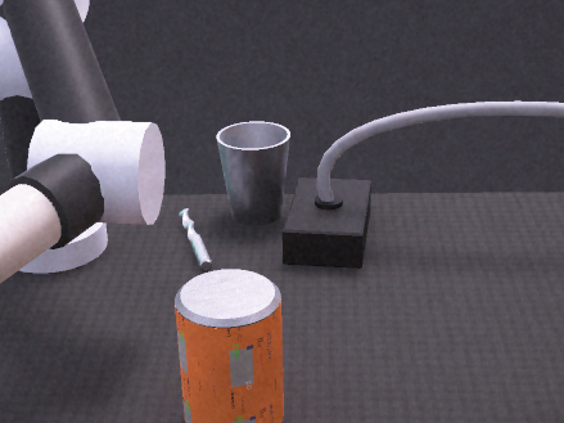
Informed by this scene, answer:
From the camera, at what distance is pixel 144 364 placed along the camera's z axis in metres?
0.792

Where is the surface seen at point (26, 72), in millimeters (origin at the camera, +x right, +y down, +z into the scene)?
(-214, -117, 818)

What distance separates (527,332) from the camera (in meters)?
0.825

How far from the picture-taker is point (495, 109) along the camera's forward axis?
91.0 cm

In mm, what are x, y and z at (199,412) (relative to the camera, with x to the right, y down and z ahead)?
(-58, 142, 688)

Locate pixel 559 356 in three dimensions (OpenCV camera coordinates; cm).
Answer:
(22.1, 11.6, 79.3)

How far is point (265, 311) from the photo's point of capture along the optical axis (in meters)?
0.659

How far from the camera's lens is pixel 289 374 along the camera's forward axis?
777mm

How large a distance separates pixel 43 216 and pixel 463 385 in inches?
13.52

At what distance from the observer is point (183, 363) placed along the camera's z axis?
2.246 feet

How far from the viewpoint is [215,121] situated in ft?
9.719

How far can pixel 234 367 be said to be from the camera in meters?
0.662

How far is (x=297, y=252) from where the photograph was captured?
92.4cm
